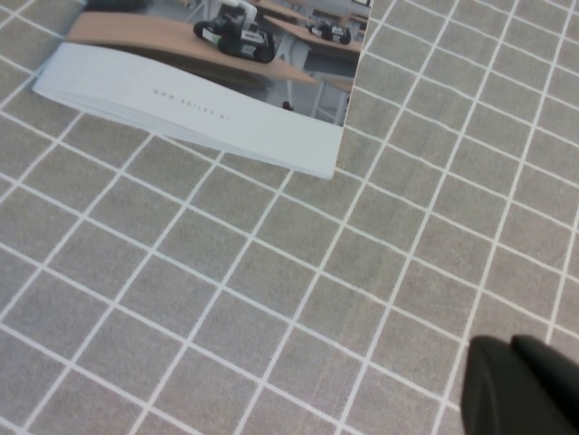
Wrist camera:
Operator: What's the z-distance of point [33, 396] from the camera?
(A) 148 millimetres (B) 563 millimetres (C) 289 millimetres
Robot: C
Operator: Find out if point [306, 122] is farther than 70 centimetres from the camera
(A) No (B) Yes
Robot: A
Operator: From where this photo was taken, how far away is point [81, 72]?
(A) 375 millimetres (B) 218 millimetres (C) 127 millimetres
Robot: A
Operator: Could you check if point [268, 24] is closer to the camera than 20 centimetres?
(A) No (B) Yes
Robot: A
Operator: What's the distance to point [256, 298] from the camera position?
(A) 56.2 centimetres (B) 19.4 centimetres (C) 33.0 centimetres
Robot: C
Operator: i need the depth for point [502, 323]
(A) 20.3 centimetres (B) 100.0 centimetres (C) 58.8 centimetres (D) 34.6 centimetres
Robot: D
